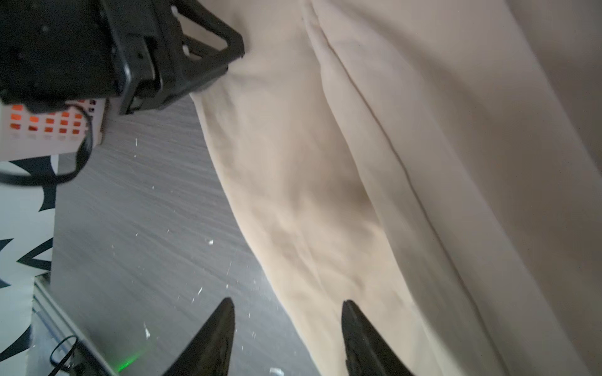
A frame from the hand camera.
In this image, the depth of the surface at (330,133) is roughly 15 centimeters.
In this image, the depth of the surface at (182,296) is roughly 25 centimeters.
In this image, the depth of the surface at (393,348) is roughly 15 centimeters.
